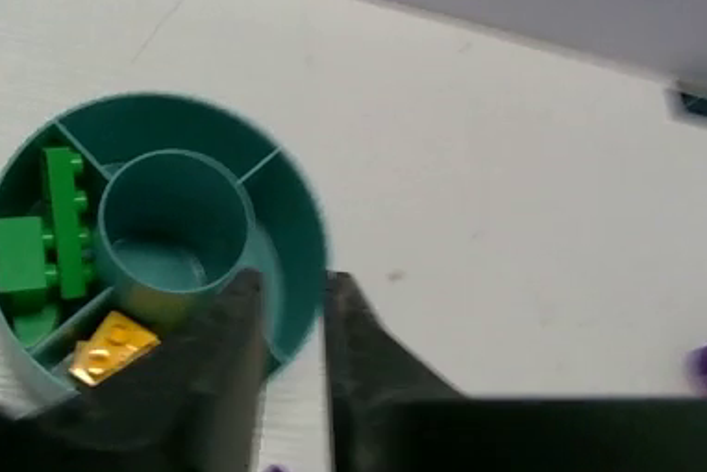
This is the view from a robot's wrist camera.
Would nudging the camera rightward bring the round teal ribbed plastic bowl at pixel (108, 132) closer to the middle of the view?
no
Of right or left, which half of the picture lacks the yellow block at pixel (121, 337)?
right
